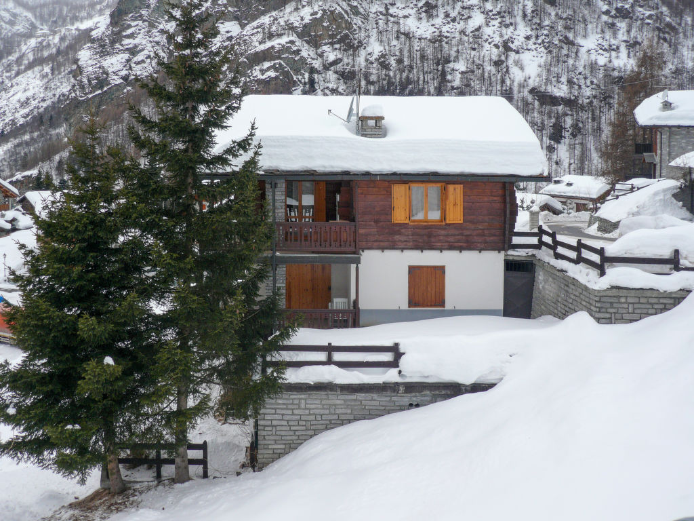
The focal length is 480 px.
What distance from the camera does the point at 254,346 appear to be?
35.9 ft

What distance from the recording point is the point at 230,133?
50.1 ft

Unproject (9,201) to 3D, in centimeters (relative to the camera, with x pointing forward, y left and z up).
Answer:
(5647, 3989, 700)

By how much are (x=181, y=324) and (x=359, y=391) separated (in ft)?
14.3

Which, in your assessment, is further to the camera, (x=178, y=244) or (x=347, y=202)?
(x=347, y=202)

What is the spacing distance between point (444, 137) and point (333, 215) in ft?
14.7

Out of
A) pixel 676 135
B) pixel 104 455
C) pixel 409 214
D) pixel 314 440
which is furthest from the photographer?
pixel 676 135

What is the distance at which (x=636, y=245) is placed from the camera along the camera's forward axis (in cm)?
1211

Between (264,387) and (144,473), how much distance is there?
4.49 meters

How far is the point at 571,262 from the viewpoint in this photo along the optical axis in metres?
13.4

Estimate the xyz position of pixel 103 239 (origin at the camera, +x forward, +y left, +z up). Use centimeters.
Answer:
(955, 487, 41)

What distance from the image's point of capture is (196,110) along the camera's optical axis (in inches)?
410

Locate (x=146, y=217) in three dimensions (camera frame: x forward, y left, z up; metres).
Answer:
(9.69, 4.07, 0.87)

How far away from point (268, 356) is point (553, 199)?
1883 inches

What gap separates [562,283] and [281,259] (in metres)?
8.18

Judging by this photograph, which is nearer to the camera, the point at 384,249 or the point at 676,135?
the point at 384,249

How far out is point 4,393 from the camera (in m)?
9.94

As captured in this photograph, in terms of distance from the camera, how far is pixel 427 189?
1509 cm

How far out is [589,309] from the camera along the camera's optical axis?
12055mm

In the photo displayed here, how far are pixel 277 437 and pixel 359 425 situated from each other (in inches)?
83.1

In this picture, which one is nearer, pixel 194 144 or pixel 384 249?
pixel 194 144

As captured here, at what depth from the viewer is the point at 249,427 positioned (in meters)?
13.4

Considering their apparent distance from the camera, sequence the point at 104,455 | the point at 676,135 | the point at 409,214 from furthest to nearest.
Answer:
the point at 676,135, the point at 409,214, the point at 104,455
